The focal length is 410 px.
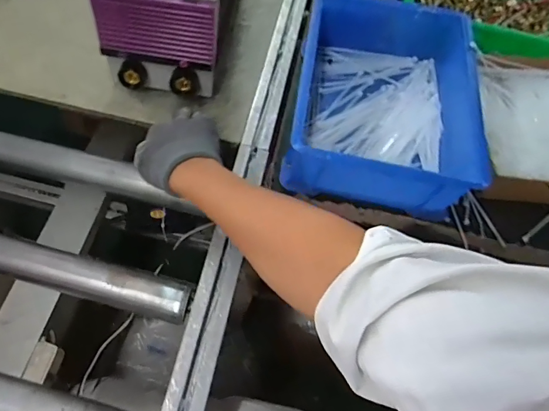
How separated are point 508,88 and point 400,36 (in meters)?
0.161

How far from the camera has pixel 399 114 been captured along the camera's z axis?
1.961 feet

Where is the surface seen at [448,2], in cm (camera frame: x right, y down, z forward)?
(26.9, -32.4, 74.1)

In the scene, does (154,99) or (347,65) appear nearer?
(154,99)

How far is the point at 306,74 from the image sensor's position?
1.699 ft

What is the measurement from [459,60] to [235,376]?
841 mm

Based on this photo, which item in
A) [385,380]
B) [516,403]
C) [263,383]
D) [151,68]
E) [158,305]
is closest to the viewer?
[516,403]

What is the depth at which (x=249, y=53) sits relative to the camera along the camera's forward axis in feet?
2.204

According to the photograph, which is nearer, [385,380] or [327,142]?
[385,380]

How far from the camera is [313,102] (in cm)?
59.5

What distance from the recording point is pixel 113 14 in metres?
0.471

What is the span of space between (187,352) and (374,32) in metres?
0.514

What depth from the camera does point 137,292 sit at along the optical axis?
44.4 cm

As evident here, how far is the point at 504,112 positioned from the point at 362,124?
182 mm

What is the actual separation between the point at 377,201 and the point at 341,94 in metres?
0.184

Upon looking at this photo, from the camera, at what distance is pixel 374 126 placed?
59.0cm

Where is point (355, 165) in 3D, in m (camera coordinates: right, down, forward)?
(0.082, -0.042, 0.468)

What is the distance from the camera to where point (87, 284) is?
43.4 cm

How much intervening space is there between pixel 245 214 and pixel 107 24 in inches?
11.85

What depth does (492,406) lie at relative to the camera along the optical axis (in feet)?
0.658

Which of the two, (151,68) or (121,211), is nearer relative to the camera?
(151,68)

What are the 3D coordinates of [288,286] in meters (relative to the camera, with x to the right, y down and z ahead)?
(0.010, 0.074, 0.376)

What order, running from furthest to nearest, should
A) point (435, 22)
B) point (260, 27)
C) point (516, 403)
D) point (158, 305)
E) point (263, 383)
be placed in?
1. point (263, 383)
2. point (260, 27)
3. point (435, 22)
4. point (158, 305)
5. point (516, 403)
